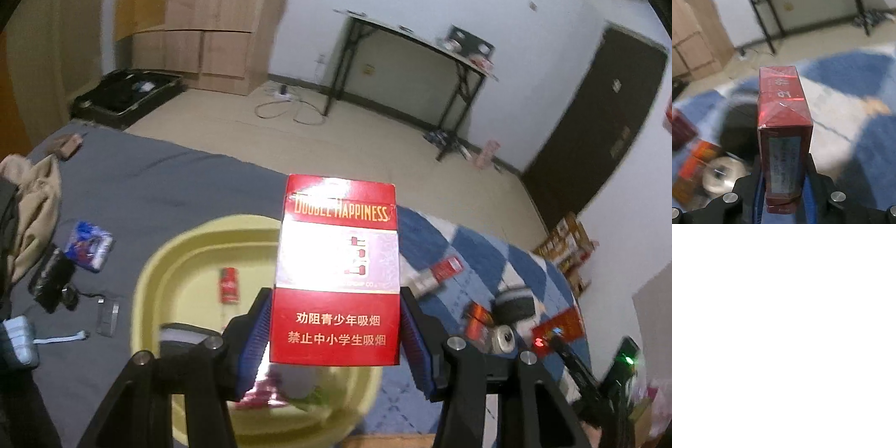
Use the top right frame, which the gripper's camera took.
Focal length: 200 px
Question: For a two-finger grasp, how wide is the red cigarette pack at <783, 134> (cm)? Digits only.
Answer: 2.3

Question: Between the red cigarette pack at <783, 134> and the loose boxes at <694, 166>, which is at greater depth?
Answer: loose boxes

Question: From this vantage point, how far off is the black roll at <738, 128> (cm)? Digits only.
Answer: 19.8

